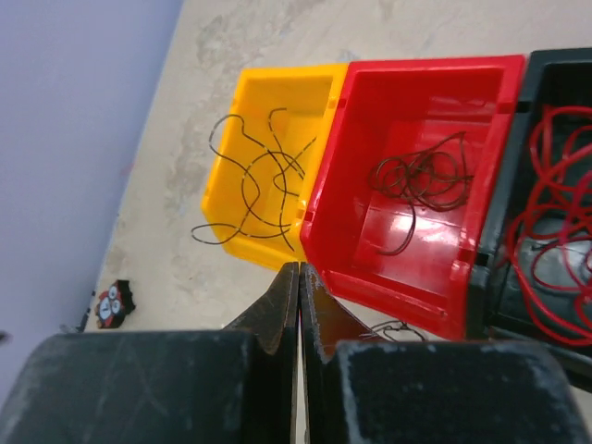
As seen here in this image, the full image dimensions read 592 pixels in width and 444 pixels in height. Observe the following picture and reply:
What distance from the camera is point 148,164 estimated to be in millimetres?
556

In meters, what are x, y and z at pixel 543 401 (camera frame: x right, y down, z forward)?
(0.020, 0.014, 0.030)

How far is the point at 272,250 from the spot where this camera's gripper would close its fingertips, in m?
0.18

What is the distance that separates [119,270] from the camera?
1.795 feet

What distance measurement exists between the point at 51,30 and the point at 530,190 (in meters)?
0.63

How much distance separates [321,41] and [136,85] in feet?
1.22

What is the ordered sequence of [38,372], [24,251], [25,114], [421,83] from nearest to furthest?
[38,372] < [421,83] < [25,114] < [24,251]

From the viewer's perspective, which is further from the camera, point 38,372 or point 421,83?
point 421,83

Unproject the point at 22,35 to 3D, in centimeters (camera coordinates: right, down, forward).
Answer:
(-37.9, -25.9, 48.7)

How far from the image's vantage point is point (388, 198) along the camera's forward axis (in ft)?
1.05

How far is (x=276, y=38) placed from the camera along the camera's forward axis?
44.6 centimetres

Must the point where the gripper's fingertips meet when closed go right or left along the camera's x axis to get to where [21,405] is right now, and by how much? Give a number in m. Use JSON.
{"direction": "left", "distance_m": 0.022}

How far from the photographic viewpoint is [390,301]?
10.43 inches

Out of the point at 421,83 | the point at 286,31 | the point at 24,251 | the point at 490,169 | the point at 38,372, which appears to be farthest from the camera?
the point at 24,251

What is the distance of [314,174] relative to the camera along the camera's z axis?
0.28 m

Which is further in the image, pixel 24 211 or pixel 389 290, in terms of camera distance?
pixel 24 211

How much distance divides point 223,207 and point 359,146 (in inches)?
5.71

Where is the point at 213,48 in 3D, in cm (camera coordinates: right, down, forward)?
(-12.9, -25.6, 51.6)

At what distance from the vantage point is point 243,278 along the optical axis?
40.4cm

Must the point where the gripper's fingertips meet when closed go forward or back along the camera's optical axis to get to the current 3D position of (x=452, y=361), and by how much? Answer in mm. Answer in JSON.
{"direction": "back", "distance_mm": 117}

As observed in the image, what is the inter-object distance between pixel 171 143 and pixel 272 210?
0.24 metres

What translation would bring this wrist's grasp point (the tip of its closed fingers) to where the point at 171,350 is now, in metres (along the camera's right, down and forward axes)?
(-0.010, -0.007, -0.117)

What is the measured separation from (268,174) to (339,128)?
13.4 centimetres

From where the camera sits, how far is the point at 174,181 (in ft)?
1.67

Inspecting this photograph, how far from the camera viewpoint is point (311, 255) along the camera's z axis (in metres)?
0.28

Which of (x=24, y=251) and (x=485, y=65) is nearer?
(x=485, y=65)

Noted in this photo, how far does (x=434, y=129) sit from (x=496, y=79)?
0.08 m
